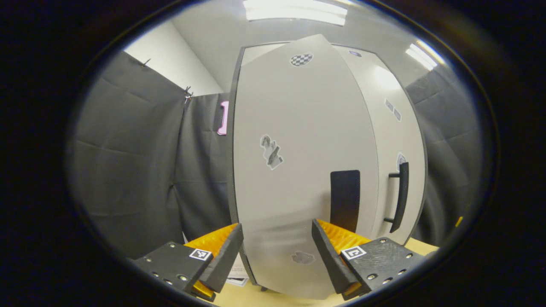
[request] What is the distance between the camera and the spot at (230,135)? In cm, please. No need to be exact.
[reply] 31 centimeters
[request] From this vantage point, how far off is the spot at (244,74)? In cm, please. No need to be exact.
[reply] 33 centimeters
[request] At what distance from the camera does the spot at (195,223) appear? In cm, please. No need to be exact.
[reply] 78 centimeters
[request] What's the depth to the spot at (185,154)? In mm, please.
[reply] 901 millimeters
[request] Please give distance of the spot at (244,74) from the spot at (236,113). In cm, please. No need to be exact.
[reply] 15 centimeters
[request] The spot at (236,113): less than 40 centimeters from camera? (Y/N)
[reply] Y
